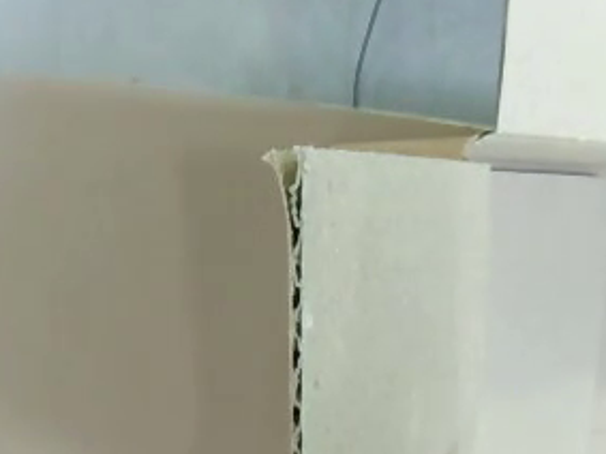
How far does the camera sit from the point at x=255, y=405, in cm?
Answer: about 28.9 centimetres
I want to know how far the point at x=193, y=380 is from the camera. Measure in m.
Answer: about 0.280 metres
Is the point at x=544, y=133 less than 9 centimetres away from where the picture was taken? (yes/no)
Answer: no
